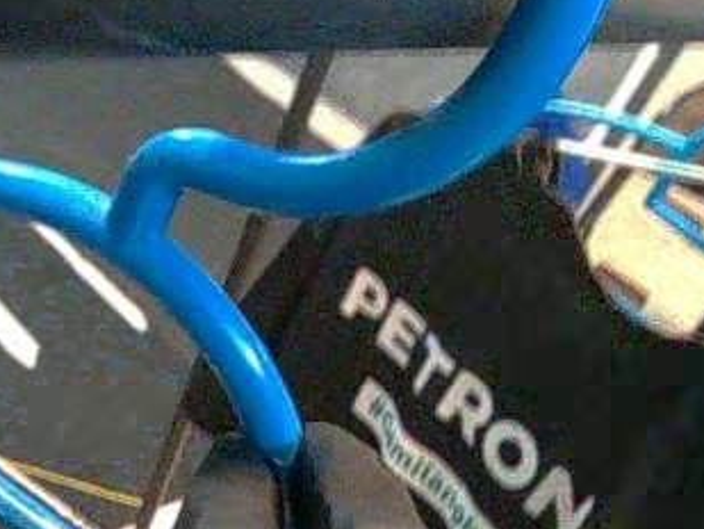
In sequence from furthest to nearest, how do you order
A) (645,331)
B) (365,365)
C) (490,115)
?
(365,365) → (645,331) → (490,115)

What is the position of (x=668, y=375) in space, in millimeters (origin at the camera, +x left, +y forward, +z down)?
(-147, 460, 53)

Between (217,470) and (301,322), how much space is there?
0.530 meters

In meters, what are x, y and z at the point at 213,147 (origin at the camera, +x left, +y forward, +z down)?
(0.012, 0.083, -0.010)

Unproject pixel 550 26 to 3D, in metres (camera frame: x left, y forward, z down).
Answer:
(-0.015, 0.078, -0.019)

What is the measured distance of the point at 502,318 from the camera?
20.71 inches

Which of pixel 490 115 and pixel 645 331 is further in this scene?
pixel 645 331

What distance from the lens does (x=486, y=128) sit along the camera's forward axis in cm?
8.0

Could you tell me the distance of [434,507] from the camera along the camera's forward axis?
0.562m

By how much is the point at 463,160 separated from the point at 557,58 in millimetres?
11

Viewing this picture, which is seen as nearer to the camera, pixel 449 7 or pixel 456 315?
pixel 449 7

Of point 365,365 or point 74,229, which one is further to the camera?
point 365,365

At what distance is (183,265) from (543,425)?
17.63 inches

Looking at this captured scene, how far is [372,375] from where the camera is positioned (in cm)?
59.5

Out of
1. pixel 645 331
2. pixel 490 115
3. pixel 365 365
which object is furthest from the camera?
pixel 365 365

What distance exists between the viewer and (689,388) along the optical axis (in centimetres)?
45.4

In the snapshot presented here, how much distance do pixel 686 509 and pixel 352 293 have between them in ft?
0.767

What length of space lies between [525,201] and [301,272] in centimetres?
16.3

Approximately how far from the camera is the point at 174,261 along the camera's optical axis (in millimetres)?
89

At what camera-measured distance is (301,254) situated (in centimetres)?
61.1

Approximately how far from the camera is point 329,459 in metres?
0.091

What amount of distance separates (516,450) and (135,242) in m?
0.466

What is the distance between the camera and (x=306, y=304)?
2.018 feet
